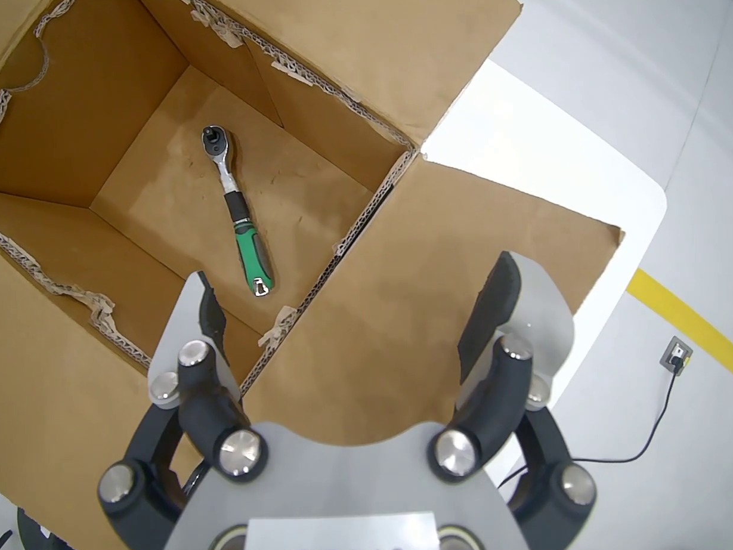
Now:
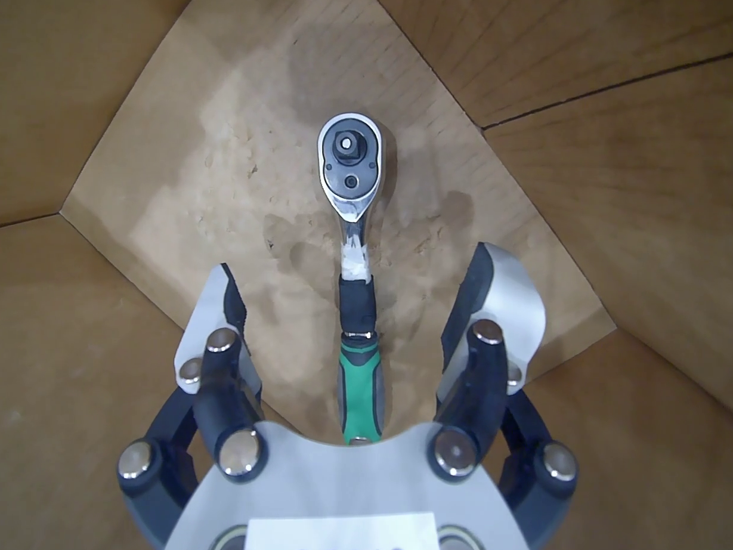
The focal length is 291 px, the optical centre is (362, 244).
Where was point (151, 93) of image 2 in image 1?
[162, 131]
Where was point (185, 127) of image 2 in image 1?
[179, 143]
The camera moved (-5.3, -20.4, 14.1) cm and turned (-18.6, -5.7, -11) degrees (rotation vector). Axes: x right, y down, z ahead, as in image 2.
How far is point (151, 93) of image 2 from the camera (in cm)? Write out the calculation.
In image 1: (162, 131)
Lens distortion: too large to triangulate
Estimated depth ≈ 15.8 cm
